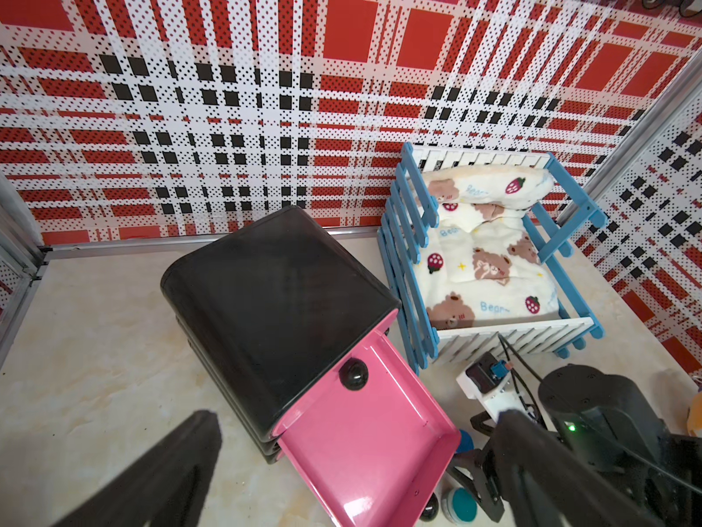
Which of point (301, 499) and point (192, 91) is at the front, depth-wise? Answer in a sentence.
That would be point (301, 499).
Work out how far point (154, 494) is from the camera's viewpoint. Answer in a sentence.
It's 0.072m away.
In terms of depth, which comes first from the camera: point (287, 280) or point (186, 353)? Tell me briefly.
Should be point (287, 280).
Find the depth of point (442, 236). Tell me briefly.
About 0.537m.
